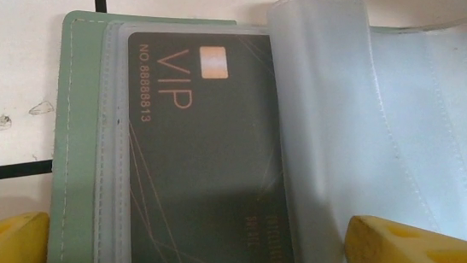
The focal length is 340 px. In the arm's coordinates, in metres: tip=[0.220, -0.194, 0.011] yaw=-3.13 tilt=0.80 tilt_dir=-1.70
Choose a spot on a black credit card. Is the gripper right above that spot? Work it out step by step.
Black credit card: at (213, 249)
Spot straight below the gripper: (198, 231)
Error right in the image ≈ 0.004 m
Error up in the image ≈ -0.004 m
Image right, in the arm's axes = (cos(yaw), sin(yaw)) = (cos(-3.13), sin(-3.13)) = (-1.000, -0.012)
Image up, in the arm's axes = (-sin(yaw), cos(yaw)) = (0.012, -1.000)
Move = error right * image right + error up * image up = 0.004 * (-1.000, -0.012) + (-0.004) * (0.012, -1.000) = (-0.004, 0.004) m
New position = tip + move = (0.220, -0.194) + (-0.004, 0.004) = (0.216, -0.190) m
Length of the move = sqrt((-0.004)^2 + 0.004^2) = 0.006 m
Lined up (within 0.02 m)? 0.006 < 0.02, so yes
